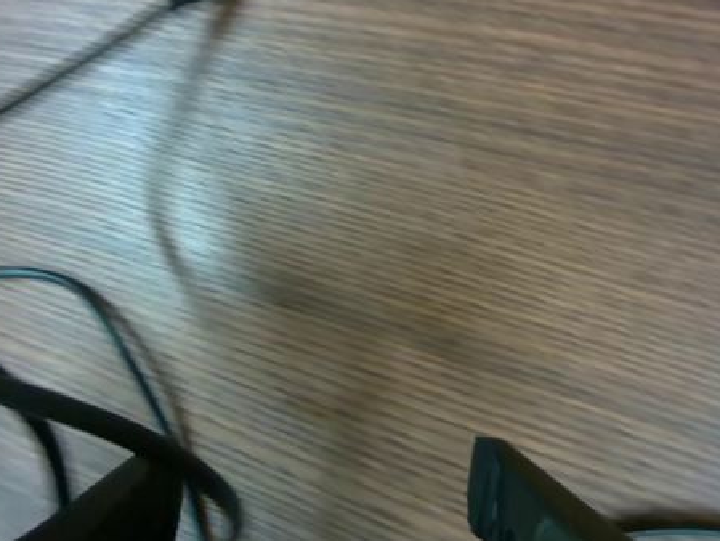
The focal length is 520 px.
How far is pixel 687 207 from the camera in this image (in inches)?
5.09

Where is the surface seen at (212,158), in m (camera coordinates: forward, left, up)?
(0.157, 0.045, 0.034)

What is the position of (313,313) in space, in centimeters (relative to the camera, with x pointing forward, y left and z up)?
(14.8, 1.3, -1.2)

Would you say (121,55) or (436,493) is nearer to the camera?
(436,493)

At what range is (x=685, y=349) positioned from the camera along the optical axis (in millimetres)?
128

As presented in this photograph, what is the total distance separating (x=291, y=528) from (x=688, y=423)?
10.6cm

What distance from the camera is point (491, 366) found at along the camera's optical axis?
137 mm

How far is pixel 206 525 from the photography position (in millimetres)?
151

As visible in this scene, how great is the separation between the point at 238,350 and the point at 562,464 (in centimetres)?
9.2

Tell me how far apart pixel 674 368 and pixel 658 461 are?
0.023 meters

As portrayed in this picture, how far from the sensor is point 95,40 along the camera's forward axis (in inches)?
6.62

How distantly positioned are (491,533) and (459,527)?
5.4 cm

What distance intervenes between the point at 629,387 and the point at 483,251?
0.048 metres

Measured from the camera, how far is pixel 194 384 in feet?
0.506

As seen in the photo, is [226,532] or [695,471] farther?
[226,532]

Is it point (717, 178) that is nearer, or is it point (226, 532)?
point (717, 178)

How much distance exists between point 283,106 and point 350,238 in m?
0.045

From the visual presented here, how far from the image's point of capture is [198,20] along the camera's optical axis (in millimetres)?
160

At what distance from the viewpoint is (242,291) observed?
0.500ft

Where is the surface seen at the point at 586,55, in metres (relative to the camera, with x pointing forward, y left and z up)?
(0.136, -0.058, 0.055)

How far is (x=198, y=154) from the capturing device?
0.158 meters
